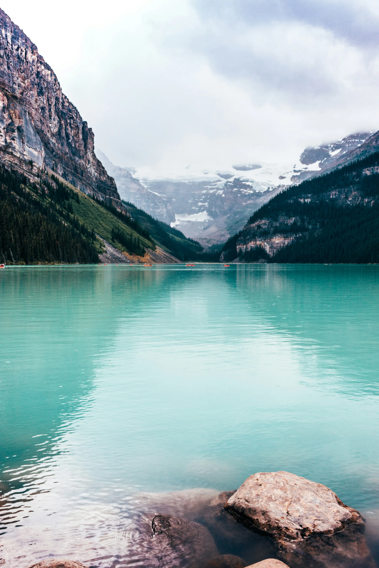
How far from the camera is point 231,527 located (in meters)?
8.80

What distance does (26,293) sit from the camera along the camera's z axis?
204 feet

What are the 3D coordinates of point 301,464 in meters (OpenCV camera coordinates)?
(3.28, 5.27, 11.92)

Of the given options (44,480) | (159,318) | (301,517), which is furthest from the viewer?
(159,318)

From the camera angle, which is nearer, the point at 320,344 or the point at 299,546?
the point at 299,546

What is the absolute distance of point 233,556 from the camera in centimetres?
780

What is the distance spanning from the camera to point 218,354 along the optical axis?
2614 cm

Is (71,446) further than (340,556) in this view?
Yes

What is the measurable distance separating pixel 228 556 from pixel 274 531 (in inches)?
49.6

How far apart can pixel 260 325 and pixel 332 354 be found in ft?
37.6

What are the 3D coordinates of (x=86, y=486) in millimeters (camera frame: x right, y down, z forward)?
(-2653, 5209, 10508)

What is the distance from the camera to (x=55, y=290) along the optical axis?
218ft

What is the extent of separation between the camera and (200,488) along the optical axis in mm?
10508

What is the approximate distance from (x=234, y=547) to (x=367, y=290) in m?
71.7

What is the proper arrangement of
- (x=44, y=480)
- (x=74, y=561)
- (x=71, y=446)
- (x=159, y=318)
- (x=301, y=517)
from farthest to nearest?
1. (x=159, y=318)
2. (x=71, y=446)
3. (x=44, y=480)
4. (x=301, y=517)
5. (x=74, y=561)

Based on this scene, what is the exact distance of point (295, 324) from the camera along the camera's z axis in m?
37.9

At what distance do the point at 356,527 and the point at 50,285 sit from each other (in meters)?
73.2

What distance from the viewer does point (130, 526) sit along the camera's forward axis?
8742 mm

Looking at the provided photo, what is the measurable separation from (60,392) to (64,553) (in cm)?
1125

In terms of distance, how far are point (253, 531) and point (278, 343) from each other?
70.5ft

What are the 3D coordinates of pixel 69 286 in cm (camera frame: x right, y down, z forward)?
(-2183, 51, 7444)

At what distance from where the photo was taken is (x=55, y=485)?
34.2 feet

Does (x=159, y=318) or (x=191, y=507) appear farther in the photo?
(x=159, y=318)
